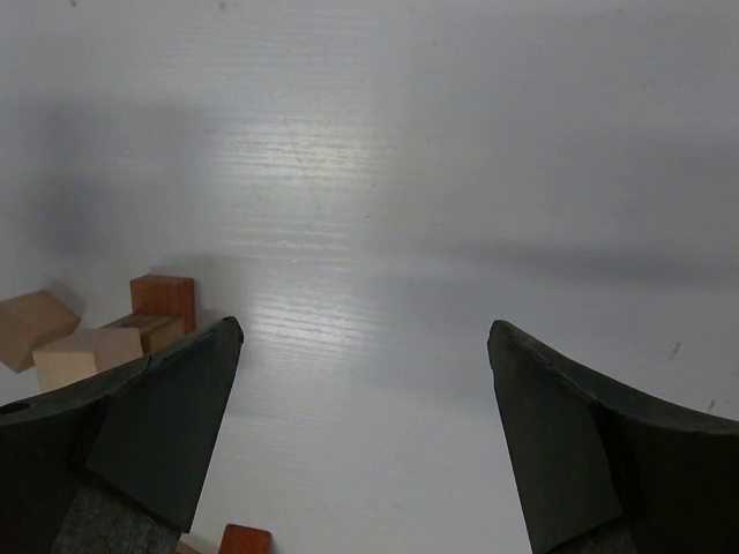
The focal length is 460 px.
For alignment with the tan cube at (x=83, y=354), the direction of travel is left.
